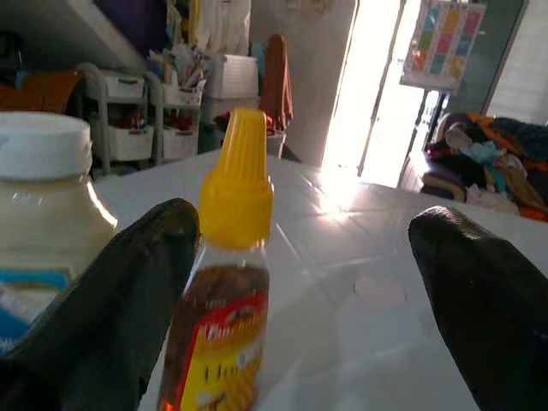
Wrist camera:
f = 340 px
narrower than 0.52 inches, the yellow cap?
nope

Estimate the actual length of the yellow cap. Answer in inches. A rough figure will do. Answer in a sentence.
The true length of the yellow cap, not its pixel size, is 2 inches.

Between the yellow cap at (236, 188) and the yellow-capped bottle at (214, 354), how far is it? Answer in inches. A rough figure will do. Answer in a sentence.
Measured in 3D, the distance from the yellow-capped bottle at (214, 354) to the yellow cap at (236, 188) is 3 inches.

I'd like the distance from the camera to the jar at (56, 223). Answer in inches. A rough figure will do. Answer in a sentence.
Measured from the camera, the jar at (56, 223) is 5 inches away.

